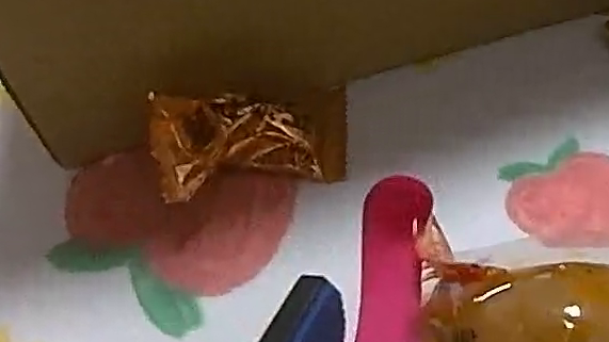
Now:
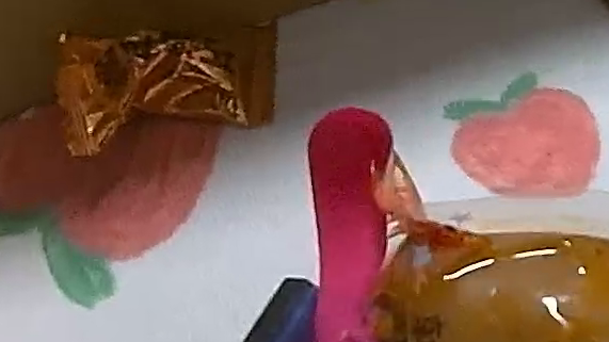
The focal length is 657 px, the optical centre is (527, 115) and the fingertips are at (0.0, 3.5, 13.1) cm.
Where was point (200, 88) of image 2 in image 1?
[281, 146]
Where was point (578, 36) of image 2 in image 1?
out of view
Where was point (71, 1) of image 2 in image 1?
[156, 62]
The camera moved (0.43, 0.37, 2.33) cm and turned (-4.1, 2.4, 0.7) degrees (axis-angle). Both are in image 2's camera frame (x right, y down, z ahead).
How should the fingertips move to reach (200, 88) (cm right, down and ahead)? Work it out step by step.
In image 1: (281, 146)
Lens distortion: too large to triangulate
Depth by eye ≈ 14.3 cm
Right of the camera ≈ -7.8 cm
Down from the camera ≈ -0.7 cm
From the fingertips = (right, down, depth) − fingertips = (-7.8, -0.7, 14.3) − (0.0, 3.5, 13.1) = (-7.8, -4.2, 1.2) cm
Would closing now pinch that exact spot? no
